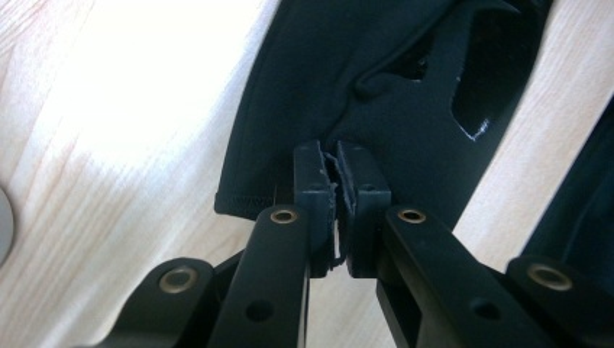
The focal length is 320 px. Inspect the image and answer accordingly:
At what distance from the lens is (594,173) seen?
170 mm

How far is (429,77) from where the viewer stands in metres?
0.127

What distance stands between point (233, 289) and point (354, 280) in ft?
0.352

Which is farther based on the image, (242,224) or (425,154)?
(242,224)

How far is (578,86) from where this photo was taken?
169 millimetres

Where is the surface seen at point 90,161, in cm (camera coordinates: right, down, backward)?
(-10.0, -0.6, -14.4)

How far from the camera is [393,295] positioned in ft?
0.246

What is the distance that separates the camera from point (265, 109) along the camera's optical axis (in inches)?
4.75

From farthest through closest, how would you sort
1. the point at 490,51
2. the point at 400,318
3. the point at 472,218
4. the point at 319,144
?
the point at 472,218
the point at 490,51
the point at 319,144
the point at 400,318

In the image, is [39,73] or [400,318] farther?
[39,73]

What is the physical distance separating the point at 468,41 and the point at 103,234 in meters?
0.181

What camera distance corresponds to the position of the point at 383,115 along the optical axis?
12.3cm

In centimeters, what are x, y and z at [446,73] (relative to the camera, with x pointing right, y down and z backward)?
(5.7, -4.2, -12.9)

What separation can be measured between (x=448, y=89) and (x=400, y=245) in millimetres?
89

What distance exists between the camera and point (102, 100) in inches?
5.76

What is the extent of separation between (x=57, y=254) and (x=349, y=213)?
0.454 feet

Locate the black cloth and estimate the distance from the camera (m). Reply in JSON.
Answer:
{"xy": [348, 94], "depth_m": 0.123}

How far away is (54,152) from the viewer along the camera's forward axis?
0.143 m
